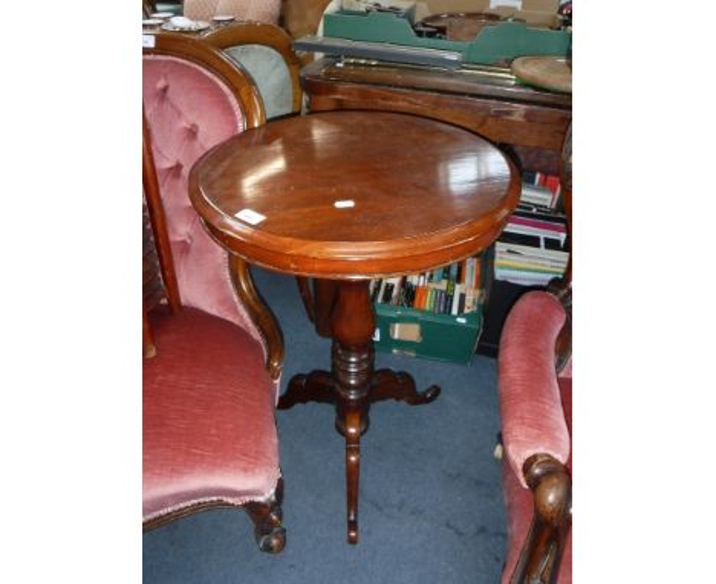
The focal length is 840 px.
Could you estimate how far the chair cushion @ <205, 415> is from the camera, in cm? about 141.0 centimeters
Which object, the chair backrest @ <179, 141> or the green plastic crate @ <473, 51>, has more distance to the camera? the green plastic crate
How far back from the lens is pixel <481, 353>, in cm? about 227.4 centimeters
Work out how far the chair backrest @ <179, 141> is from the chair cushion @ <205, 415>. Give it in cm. about 52.0 centimeters
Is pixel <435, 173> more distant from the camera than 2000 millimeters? no
